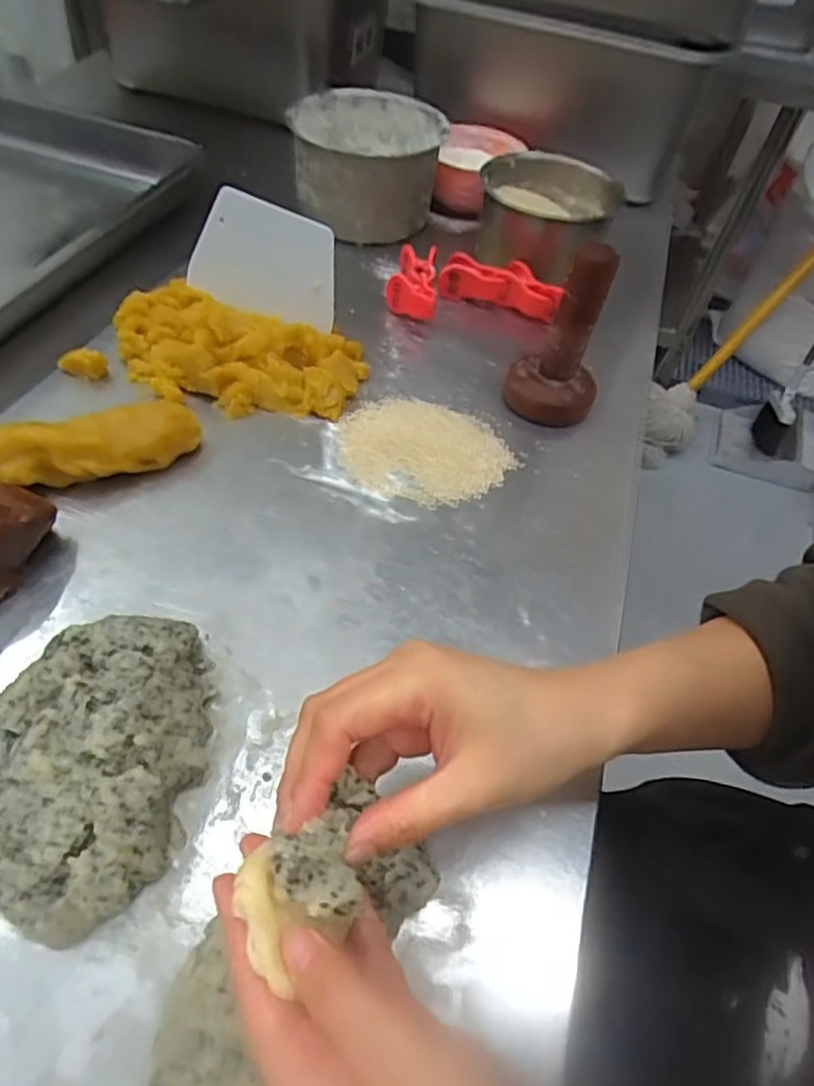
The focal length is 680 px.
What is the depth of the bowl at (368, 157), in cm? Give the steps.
Endpoints: (288, 125), (449, 125)
Actual size ~ 16.1 cm
Size in pixels = 449 - 288 = 161 px
Distance = focal length * actual size / size in pixels = 680 * 16.1 / 161 = 68.0 cm
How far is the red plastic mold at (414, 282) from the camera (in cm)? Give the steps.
Endpoints: (411, 244), (411, 320)
Actual size ~ 6.7 cm
Size in pixels = 320 - 244 = 76 px
Distance = focal length * actual size / size in pixels = 680 * 6.7 / 76 = 59.9 cm
